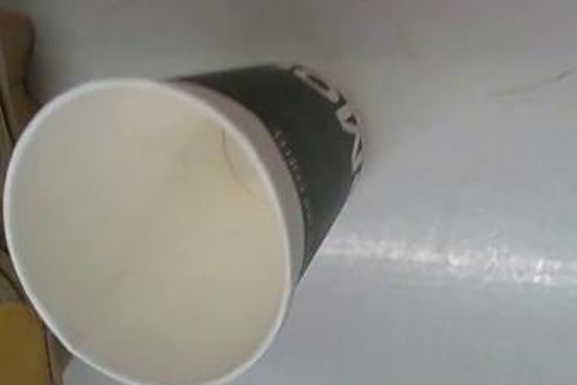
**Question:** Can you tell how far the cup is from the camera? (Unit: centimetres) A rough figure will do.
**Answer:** approx. 24 centimetres

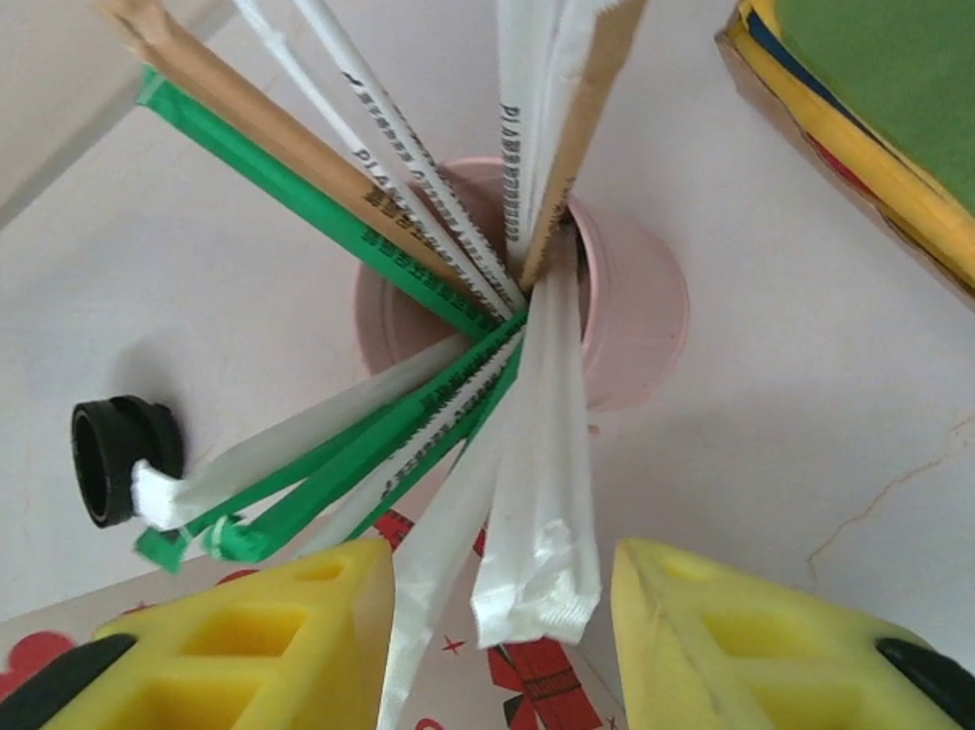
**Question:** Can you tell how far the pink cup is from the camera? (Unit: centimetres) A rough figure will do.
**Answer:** approx. 22 centimetres

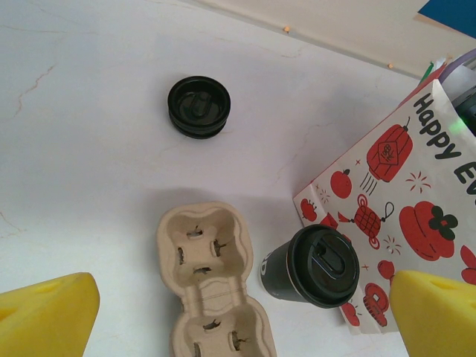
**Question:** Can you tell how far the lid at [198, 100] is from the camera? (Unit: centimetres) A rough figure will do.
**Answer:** approx. 44 centimetres

